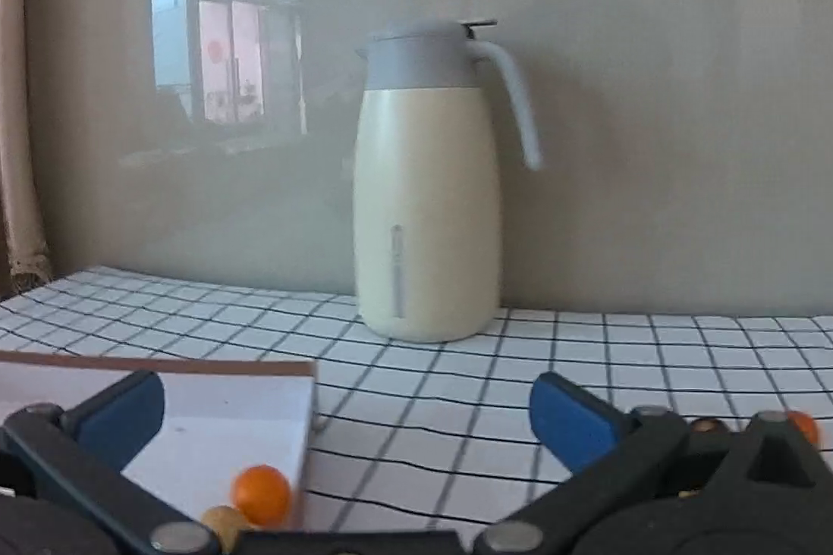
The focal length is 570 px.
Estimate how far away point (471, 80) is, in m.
0.454
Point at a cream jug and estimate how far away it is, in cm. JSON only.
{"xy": [425, 196], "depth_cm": 45.6}
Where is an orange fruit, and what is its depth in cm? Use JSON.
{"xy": [260, 492], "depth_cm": 26.1}
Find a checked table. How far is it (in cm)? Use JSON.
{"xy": [667, 371], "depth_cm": 39.2}
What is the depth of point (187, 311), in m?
0.586
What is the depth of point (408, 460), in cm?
32.4
